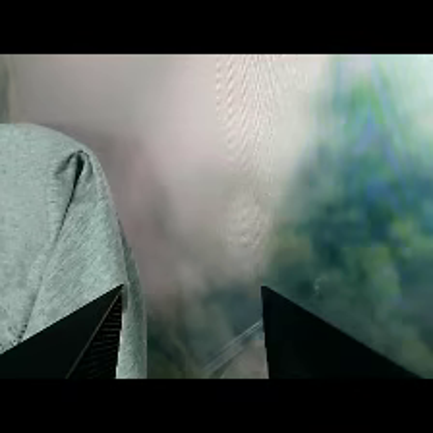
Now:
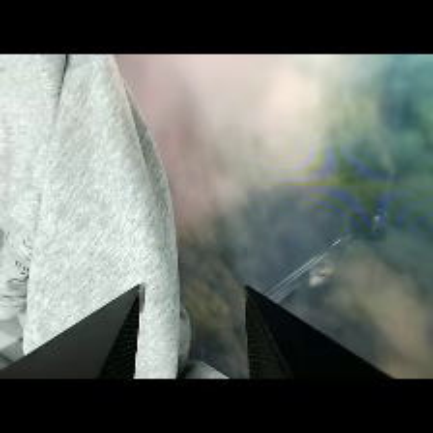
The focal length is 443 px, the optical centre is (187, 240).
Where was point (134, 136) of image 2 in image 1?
[121, 254]
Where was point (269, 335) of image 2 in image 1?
on the gripper
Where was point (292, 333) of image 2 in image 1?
on the gripper
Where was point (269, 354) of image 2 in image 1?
on the gripper
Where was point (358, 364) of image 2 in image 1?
on the gripper
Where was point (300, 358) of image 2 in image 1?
on the gripper
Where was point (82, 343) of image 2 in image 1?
on the gripper
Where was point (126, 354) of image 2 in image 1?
on the gripper
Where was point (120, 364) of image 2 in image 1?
on the gripper
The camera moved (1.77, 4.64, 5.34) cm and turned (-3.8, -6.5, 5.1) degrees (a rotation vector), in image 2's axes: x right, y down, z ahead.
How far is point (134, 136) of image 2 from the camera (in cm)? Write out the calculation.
Match in image 1: (121, 254)
Lens distortion: small
With the camera's turn undone = (121, 254) rotated by (3.8, 6.5, -5.1) degrees = (172, 228)
Shift in y = 228 − 136 = 92 px
Pixels from centre = 228 − 240 = -12 px
Depth = (focal length × move down − pixels from centre × move ahead) / shift = (443 × 4.64 − (-12) × 5.34) / 92 = (2055.52 − (-64.08)) / 92 = 2119.6 / 92 = 23.0 cm
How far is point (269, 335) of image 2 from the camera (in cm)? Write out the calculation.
Match in image 1: it moves with the camera, so can't triangulate
Depth by eye ≈ 15.4 cm
